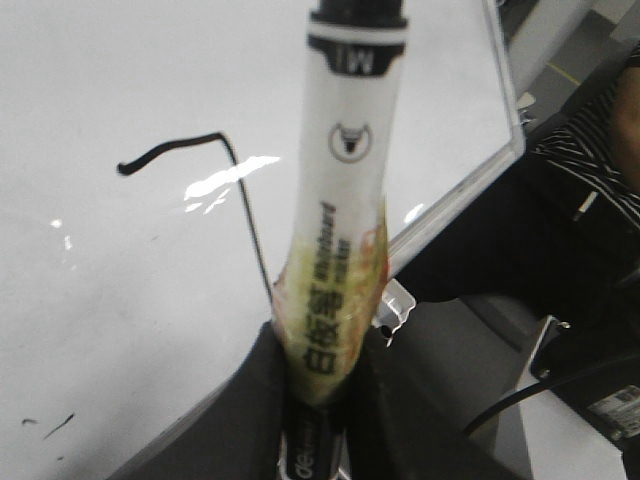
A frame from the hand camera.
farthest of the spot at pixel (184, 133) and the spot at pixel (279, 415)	the spot at pixel (184, 133)
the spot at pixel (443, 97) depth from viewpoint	0.359 m
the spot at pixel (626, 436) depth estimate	0.406 m
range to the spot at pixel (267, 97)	0.230 m
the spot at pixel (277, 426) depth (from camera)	0.078 m
